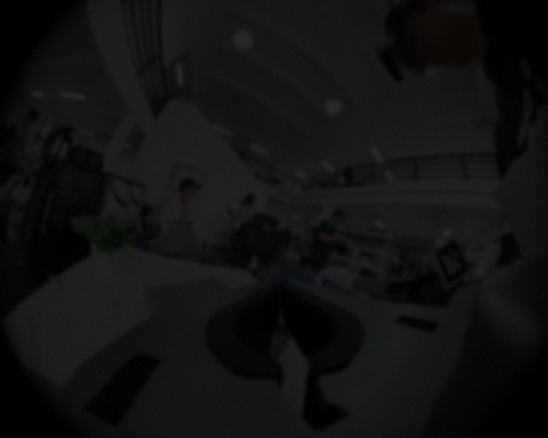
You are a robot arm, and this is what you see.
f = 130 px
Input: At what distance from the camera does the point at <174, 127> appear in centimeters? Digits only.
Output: 243
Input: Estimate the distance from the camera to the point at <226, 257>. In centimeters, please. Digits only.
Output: 284
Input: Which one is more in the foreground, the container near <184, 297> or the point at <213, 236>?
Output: container near <184, 297>
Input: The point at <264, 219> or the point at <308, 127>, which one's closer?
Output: point at <264, 219>
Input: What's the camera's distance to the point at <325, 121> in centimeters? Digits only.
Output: 464
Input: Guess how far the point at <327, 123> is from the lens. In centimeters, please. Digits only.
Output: 474
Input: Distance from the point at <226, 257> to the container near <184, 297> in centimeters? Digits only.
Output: 285
